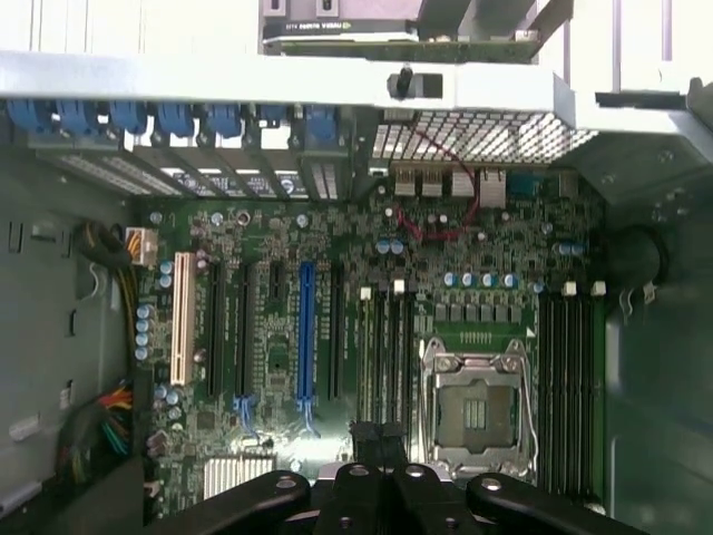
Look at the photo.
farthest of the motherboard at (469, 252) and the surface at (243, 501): motherboard at (469, 252)
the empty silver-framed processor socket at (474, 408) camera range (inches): 11.8
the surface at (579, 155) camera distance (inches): 9.9
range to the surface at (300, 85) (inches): 6.1
